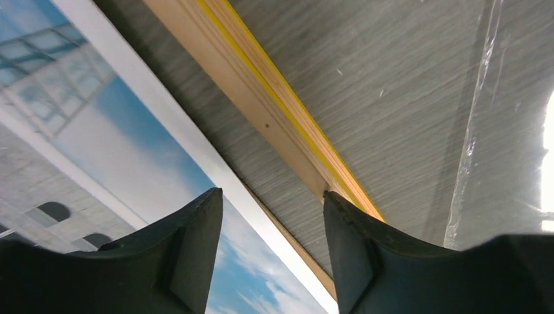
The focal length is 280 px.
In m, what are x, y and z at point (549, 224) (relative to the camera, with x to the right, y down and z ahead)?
(0.198, 0.048, 0.203)

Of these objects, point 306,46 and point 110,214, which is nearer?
point 306,46

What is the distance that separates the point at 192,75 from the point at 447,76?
121mm

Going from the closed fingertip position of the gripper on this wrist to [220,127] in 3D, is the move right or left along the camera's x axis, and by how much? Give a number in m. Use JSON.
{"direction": "left", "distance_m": 0.027}

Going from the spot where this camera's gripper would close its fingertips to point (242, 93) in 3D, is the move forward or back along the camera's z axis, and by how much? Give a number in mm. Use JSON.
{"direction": "back", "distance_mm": 29}

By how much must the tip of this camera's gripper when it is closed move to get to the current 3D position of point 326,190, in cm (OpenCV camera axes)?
(3.0, 0.0, 0.5)

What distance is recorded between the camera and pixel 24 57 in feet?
0.407

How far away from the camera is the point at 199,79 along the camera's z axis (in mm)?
133

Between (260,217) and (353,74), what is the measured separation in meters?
0.108

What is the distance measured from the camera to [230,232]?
0.199 m

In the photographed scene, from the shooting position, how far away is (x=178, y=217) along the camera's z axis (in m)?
0.099

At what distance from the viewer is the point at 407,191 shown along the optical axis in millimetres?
179

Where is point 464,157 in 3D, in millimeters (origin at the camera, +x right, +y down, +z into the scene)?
(110, -1, 164)

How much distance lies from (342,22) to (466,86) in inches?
2.81

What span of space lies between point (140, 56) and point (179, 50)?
0.019 m

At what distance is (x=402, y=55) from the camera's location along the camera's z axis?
0.419ft

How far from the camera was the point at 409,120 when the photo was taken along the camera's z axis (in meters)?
0.148

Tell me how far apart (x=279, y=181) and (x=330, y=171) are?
1.36 inches

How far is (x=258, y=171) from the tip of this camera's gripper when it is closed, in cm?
2.2

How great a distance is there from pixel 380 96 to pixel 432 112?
0.100 ft

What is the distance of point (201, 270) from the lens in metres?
0.106

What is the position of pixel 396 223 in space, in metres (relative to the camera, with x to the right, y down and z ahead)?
(0.084, 0.045, 0.197)

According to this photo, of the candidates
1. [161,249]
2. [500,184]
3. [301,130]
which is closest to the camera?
[161,249]

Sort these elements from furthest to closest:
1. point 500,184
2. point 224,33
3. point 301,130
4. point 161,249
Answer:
point 500,184 → point 301,130 → point 224,33 → point 161,249

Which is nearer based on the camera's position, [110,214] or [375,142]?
[375,142]

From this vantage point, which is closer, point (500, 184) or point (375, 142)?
point (375, 142)

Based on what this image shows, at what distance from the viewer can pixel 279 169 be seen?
0.546 ft
